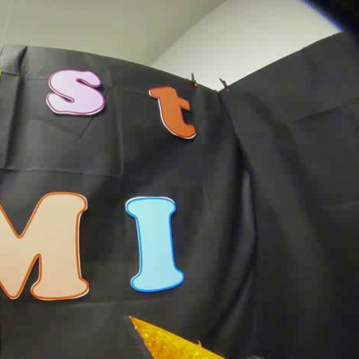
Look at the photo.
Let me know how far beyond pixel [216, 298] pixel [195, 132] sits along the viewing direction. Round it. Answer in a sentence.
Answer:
From the camera, pixel [195, 132] is more distant than pixel [216, 298] by 30 cm.
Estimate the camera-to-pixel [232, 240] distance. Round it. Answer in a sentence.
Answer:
In camera coordinates, pixel [232, 240] has a depth of 89 cm.
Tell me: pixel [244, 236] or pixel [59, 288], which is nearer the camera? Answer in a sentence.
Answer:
When pixel [244, 236] and pixel [59, 288] are compared by distance to the camera, the closer is pixel [59, 288].
